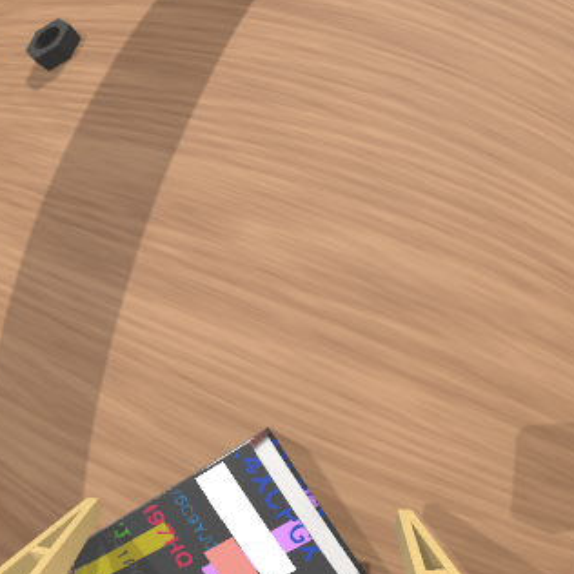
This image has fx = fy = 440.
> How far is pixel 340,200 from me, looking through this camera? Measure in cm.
That's 16.3 centimeters.
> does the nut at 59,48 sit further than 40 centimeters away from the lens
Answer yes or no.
No
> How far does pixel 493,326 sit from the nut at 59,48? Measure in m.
Just about 0.247 meters.
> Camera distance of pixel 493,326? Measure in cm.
14.7 centimeters from the camera.
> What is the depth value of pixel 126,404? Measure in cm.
The camera is 16.0 centimeters from pixel 126,404.
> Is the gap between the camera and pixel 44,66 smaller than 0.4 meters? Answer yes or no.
Yes
